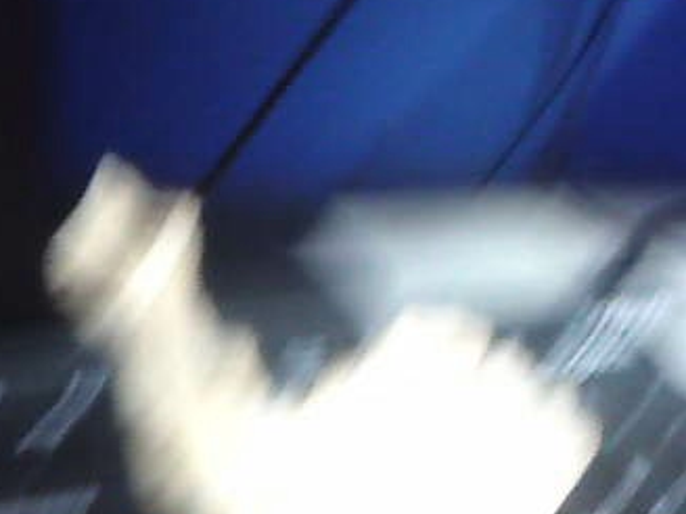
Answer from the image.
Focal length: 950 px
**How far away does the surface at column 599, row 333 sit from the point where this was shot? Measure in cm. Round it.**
25 centimeters

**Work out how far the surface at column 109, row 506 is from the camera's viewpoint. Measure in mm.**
176 millimeters

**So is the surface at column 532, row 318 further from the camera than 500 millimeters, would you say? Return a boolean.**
false

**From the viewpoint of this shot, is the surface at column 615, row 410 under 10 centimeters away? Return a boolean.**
false

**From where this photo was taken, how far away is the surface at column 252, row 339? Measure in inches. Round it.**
9 inches

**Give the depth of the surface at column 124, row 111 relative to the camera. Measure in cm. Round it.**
32 centimeters

